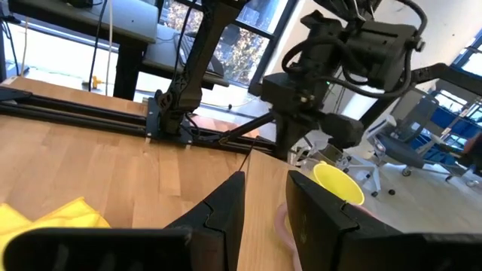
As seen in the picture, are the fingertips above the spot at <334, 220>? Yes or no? yes
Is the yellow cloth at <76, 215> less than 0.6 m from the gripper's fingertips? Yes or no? yes
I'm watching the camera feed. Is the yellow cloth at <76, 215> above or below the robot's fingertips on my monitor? below
